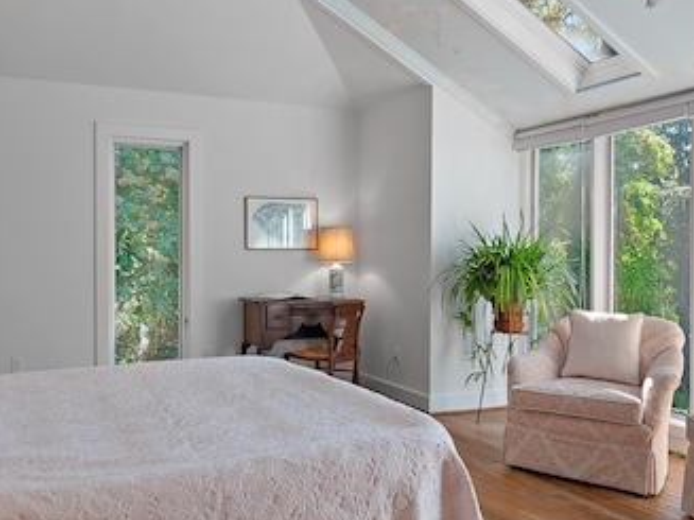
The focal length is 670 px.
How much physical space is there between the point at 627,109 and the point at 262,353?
313cm

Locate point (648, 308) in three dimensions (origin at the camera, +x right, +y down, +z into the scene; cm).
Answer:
(197, 32, 441)

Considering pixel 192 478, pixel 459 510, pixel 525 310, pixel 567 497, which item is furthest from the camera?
pixel 525 310

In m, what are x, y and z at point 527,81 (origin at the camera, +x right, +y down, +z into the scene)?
(1.25, -1.23, 4.65)

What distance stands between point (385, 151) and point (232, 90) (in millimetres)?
1357

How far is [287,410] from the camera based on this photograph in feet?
7.14

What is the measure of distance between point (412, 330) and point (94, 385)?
10.0 ft

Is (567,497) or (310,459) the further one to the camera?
(567,497)

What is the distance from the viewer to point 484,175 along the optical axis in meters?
5.26

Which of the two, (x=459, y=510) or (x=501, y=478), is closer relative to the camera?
(x=459, y=510)

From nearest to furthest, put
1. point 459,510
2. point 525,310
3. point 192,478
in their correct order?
point 192,478, point 459,510, point 525,310

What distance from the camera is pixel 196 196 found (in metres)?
5.39

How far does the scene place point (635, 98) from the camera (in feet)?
14.1

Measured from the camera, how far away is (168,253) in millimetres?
5452

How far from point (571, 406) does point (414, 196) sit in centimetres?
218

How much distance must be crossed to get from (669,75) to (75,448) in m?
3.71

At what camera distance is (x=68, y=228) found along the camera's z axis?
198 inches

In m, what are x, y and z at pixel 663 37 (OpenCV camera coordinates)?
(1.71, -1.20, 3.65)

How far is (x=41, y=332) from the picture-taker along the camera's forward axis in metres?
4.93

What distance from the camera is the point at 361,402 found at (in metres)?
2.27

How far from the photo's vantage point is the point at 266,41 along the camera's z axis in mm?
5022

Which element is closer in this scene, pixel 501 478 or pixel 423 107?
pixel 501 478

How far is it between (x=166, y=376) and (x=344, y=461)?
119 cm
